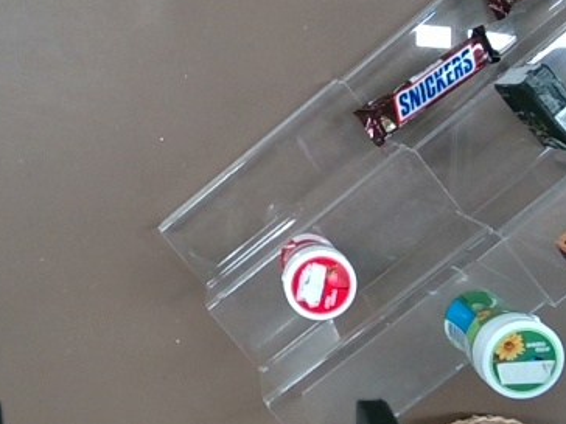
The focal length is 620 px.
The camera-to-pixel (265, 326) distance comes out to 59.6 centimeters.
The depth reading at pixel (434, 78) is 52.2 centimeters.
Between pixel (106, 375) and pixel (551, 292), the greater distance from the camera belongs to pixel (106, 375).
